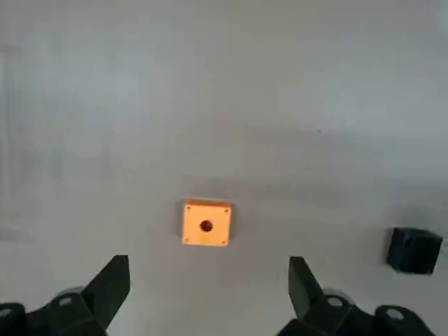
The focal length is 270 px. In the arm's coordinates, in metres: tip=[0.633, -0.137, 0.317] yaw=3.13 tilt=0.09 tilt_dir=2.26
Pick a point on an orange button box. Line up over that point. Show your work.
Orange button box: pixel (206, 223)
Where the gripper would land: (213, 165)
Gap right in the image ≈ -0.013 m
Gap up in the image ≈ -0.094 m
Image right, in the arm's axes = (cos(yaw), sin(yaw)) = (cos(3.13), sin(3.13)) = (-1.000, 0.012)
Image up, in the arm's axes = (-sin(yaw), cos(yaw)) = (-0.012, -1.000)
Move = gap right * image right + gap up * image up = -0.013 * (-1.000, 0.012) + (-0.094) * (-0.012, -1.000) = (0.014, 0.094) m
Goal = tip + move = (0.633, -0.137) + (0.014, 0.094) = (0.647, -0.043) m
Distance to move = sqrt(0.014^2 + 0.094^2) = 0.095 m
Lined up to begin with (within 0.02 m)? 0.095 >= 0.02, so no
